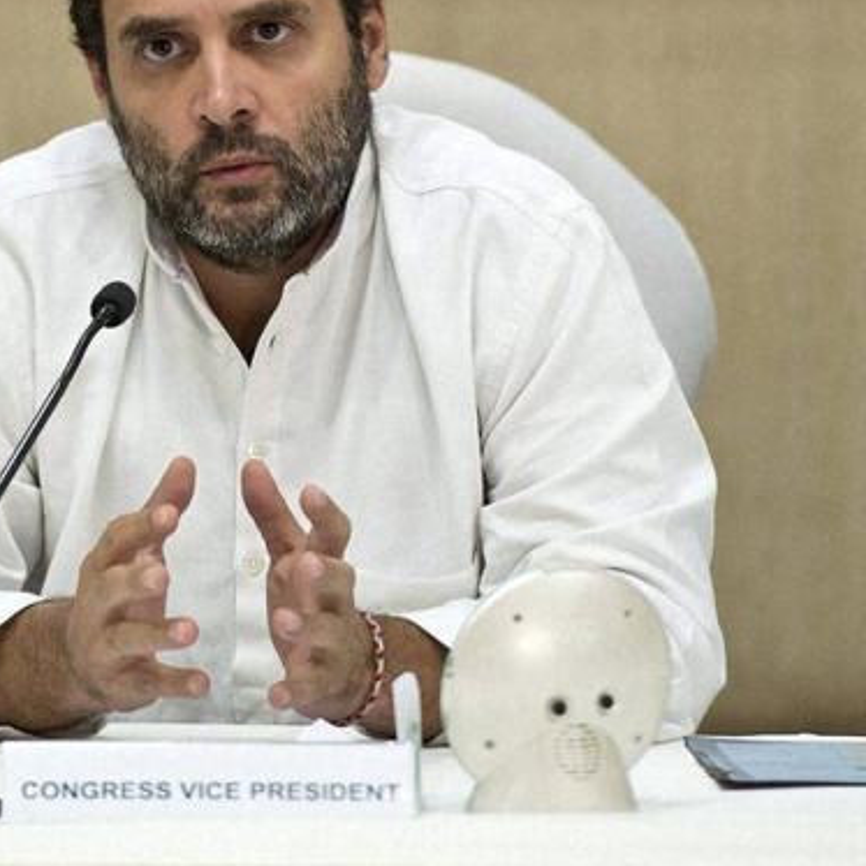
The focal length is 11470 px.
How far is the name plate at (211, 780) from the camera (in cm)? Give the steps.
Edges: (1, 780), (418, 775)
Physical size ≈ 22.4 cm
Apparent size = √((418 - 1)² + (780 - 775)²) = 417 px
Depth = focal length × physical size / apparent size = 11470 × 22.4 / 417 = 616.1 cm
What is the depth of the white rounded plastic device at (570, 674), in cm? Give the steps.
Edges: (443, 676), (673, 676)
Physical size ≈ 12.4 cm
Apparent size = 673 - 443 = 230 px
Depth = focal length × physical size / apparent size = 11470 × 12.4 / 230 = 618.4 cm
